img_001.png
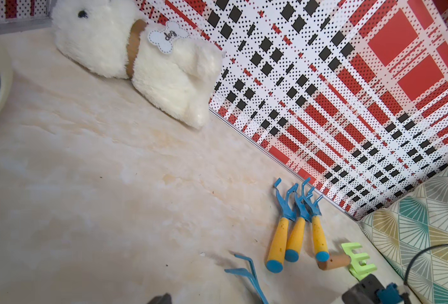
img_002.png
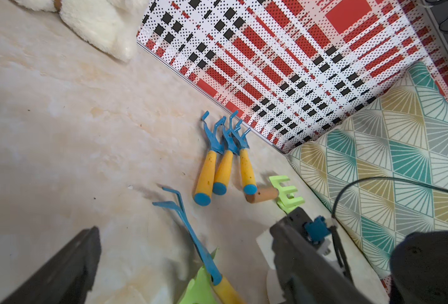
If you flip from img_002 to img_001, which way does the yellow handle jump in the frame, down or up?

down

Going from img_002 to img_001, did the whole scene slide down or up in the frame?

down

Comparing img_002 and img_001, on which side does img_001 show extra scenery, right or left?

left

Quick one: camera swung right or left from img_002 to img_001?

left

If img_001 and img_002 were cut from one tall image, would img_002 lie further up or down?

down

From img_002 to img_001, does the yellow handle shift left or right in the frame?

right

